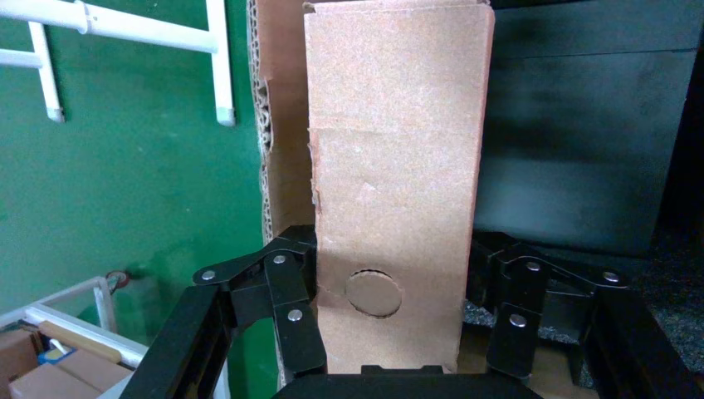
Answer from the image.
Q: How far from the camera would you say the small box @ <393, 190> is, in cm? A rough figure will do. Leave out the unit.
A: 12
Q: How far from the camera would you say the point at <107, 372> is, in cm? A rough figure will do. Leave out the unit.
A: 111
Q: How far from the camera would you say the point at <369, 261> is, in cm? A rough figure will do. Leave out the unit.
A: 13
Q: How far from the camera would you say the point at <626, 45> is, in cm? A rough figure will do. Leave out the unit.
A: 28
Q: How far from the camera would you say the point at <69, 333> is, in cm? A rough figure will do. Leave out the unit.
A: 121
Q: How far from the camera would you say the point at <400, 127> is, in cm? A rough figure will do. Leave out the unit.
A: 12
